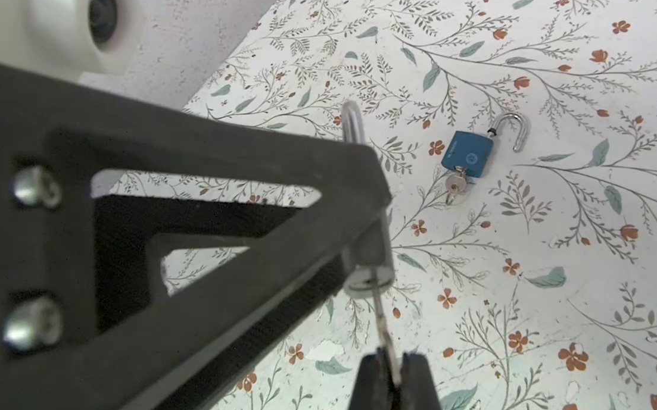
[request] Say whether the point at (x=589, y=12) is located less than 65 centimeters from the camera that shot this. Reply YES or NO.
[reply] YES
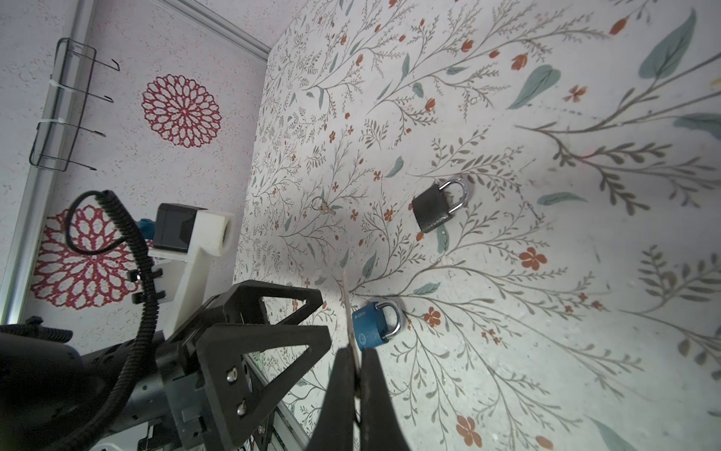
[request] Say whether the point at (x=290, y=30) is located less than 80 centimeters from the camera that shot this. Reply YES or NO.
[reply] YES
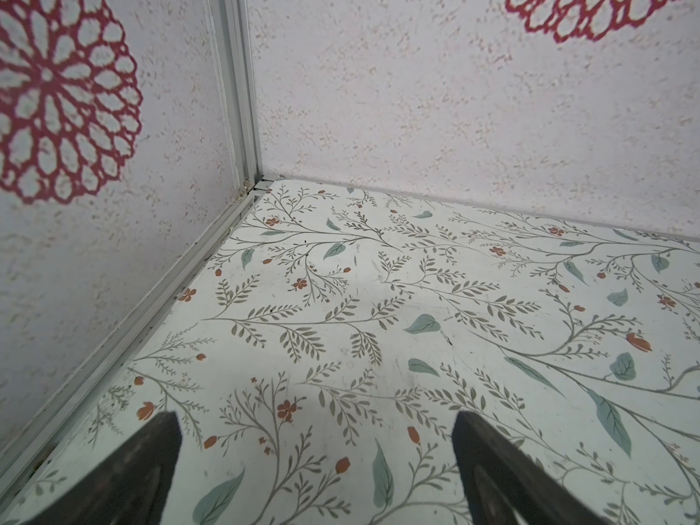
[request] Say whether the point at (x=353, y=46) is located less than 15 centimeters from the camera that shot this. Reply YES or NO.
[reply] NO
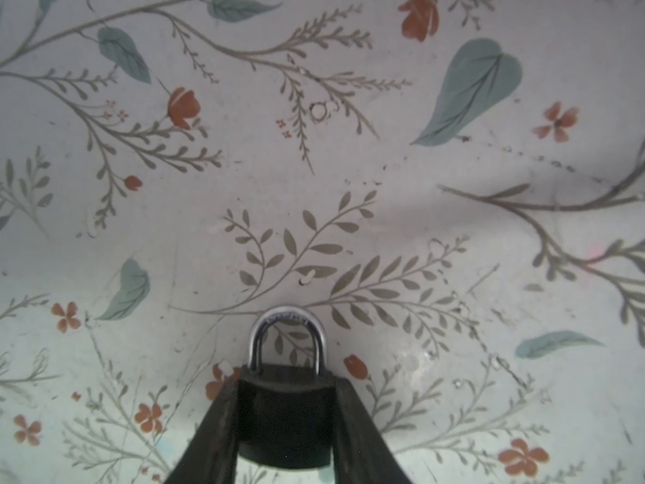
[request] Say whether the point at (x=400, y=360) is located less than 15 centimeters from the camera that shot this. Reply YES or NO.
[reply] YES
